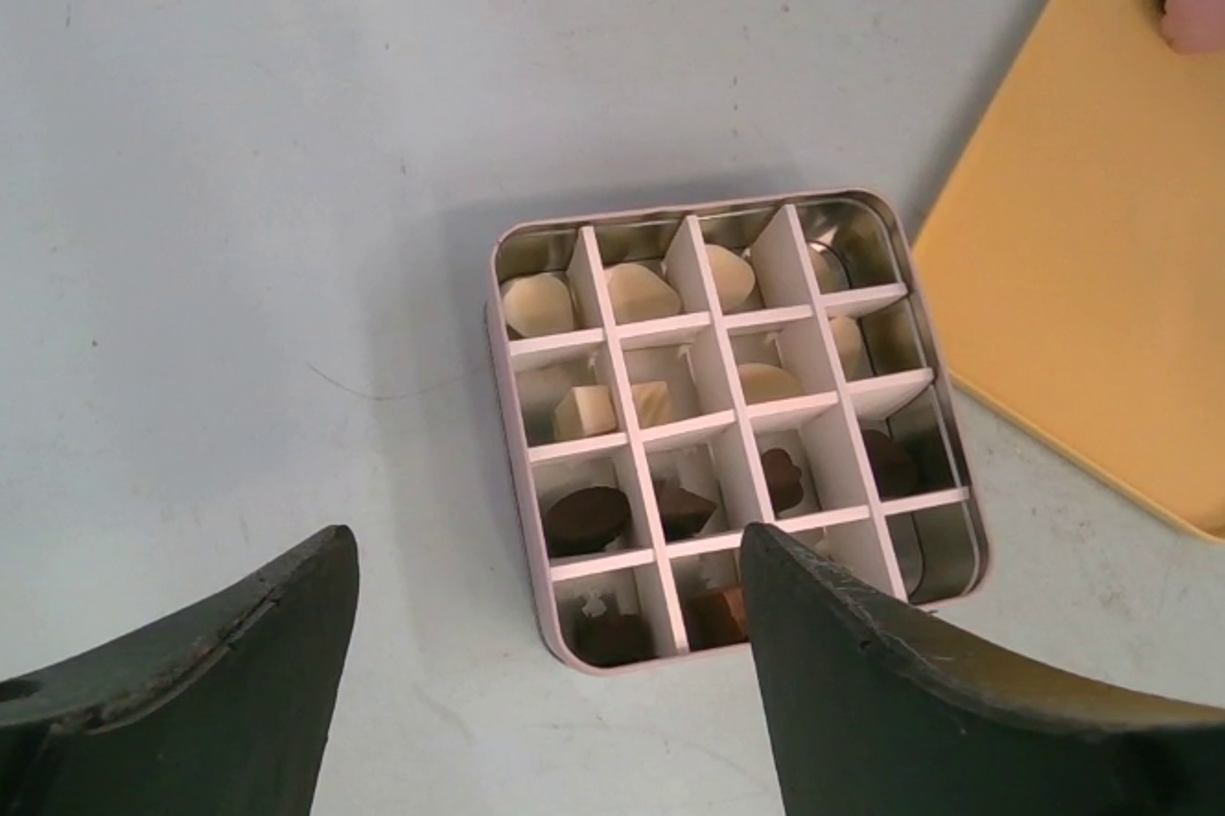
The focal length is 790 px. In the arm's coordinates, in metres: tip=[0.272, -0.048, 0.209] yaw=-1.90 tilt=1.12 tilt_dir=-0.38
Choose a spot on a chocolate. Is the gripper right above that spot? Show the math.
Chocolate: at (584, 520)
Where the gripper would land: (508, 592)
Gap right in the image ≈ 0.030 m
Gap up in the image ≈ 0.028 m
Image right, in the arm's axes = (cos(yaw), sin(yaw)) = (cos(-1.90), sin(-1.90)) = (-0.323, -0.946)
Image up, in the arm's axes = (-sin(yaw), cos(yaw)) = (0.946, -0.323)
Move = gap right · image right + gap up · image up = 0.030 · (-0.323, -0.946) + 0.028 · (0.946, -0.323) = (0.017, -0.037) m
Target = tip + move = (0.272, -0.048) + (0.017, -0.037) = (0.289, -0.085) m
Length of the move = √(0.017² + (-0.037)²) = 0.041 m
Lined up (within 0.02 m)? 0.041 ≥ 0.02, so no
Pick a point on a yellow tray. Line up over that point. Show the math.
Yellow tray: at (1126, 244)
Where the gripper would land: (508, 592)
Gap right in the image ≈ 0.328 m
Gap up in the image ≈ 0.183 m
Image right, in the arm's axes = (cos(yaw), sin(yaw)) = (cos(-1.90), sin(-1.90)) = (-0.323, -0.946)
Image up, in the arm's axes = (-sin(yaw), cos(yaw)) = (0.946, -0.323)
Move = gap right · image right + gap up · image up = 0.328 · (-0.323, -0.946) + 0.183 · (0.946, -0.323) = (0.067, -0.369) m
Target = tip + move = (0.272, -0.048) + (0.067, -0.369) = (0.339, -0.417) m
Length of the move = √(0.067² + (-0.369)²) = 0.375 m
Lined up to begin with (within 0.02 m)? 0.375 ≥ 0.02, so no
